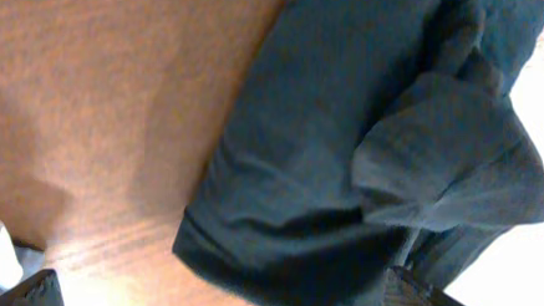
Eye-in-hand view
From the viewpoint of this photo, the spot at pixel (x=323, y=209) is twenty-three centimetres away.
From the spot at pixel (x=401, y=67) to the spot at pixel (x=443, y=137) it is six centimetres.
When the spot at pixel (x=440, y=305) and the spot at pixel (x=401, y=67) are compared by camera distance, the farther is the spot at pixel (x=401, y=67).
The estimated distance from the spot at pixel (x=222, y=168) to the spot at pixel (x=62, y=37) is twelve centimetres.
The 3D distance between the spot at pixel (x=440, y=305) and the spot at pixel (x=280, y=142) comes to fifteen centimetres.
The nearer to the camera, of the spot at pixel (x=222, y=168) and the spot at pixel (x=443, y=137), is the spot at pixel (x=443, y=137).
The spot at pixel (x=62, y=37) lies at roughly twenty-two centimetres from the camera.
